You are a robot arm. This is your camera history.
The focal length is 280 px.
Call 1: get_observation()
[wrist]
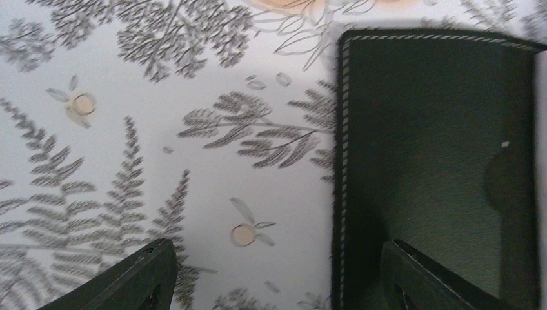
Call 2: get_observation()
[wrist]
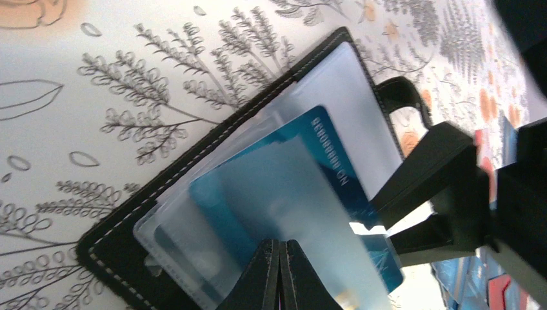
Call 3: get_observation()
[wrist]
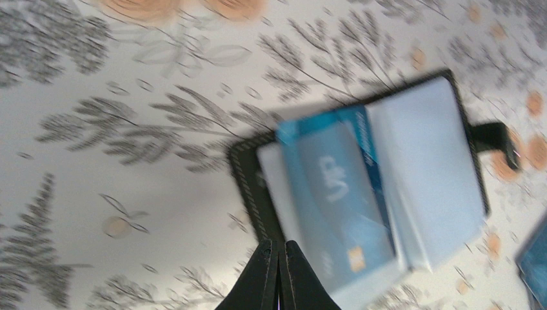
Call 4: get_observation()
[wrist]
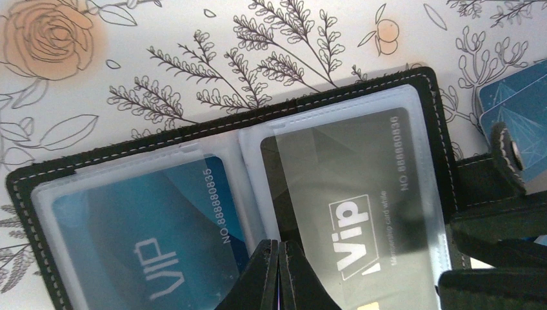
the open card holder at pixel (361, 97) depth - 0.11 meters
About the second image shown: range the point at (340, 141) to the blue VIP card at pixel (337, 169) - 0.01 meters
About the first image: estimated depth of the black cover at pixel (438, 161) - 0.10 meters
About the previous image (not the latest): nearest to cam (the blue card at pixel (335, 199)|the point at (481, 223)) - the blue card at pixel (335, 199)
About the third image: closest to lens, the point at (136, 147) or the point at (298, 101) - the point at (136, 147)
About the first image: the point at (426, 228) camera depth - 0.10 meters
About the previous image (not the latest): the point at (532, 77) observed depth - 0.22 meters
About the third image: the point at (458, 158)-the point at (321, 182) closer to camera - the point at (321, 182)
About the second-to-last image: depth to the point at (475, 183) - 0.18 meters
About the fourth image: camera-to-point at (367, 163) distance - 0.10 meters
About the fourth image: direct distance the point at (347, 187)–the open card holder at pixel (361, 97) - 0.03 meters
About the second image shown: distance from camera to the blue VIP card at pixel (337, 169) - 0.10 meters
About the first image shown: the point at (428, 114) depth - 0.10 meters
